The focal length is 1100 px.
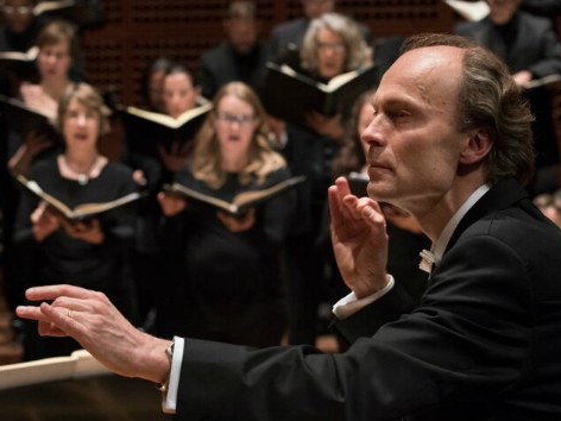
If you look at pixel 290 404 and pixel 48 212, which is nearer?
pixel 290 404

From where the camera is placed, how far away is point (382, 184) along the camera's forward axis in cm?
184

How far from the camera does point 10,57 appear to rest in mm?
6005

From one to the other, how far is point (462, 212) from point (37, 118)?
13.7 ft

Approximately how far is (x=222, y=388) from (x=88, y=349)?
0.20 meters

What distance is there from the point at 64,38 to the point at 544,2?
2.63m

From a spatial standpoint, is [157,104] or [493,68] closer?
[493,68]

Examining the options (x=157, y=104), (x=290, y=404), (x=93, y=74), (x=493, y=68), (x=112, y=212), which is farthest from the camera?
(x=93, y=74)

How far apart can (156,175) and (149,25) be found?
262 centimetres

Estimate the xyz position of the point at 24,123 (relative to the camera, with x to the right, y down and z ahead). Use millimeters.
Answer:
(-1333, -455, 5755)

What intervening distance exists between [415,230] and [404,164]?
2.70 metres

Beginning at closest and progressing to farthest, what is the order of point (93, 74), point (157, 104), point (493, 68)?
point (493, 68)
point (157, 104)
point (93, 74)

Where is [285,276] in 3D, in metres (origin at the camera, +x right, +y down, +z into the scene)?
(0.03, 0.34, 5.70)

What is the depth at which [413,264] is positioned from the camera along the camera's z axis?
416cm

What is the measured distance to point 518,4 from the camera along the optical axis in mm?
5740

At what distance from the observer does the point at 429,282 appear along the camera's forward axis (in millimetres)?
1832

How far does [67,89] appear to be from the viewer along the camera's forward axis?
18.4ft

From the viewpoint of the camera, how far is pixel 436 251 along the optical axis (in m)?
1.90

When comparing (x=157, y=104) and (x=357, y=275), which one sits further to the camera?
(x=157, y=104)

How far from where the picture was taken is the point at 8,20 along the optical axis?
6560mm

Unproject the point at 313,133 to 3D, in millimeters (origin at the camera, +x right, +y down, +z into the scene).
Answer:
(168, -394, 5630)

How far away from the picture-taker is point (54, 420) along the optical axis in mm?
2282

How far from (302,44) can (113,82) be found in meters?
2.75
